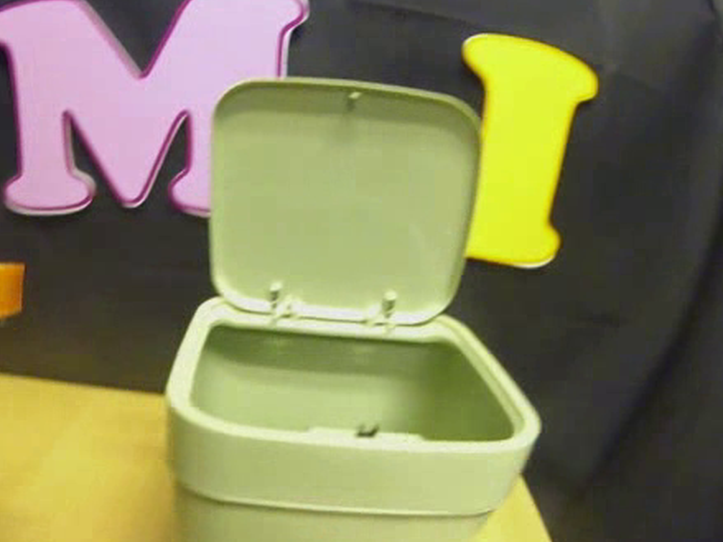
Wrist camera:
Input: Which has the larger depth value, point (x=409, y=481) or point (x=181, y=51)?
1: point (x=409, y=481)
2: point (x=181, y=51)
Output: 2: point (x=181, y=51)
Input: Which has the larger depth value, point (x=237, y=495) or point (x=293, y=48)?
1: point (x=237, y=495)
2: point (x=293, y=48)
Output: 2: point (x=293, y=48)
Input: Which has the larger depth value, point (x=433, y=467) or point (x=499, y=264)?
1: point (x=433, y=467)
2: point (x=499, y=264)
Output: 2: point (x=499, y=264)
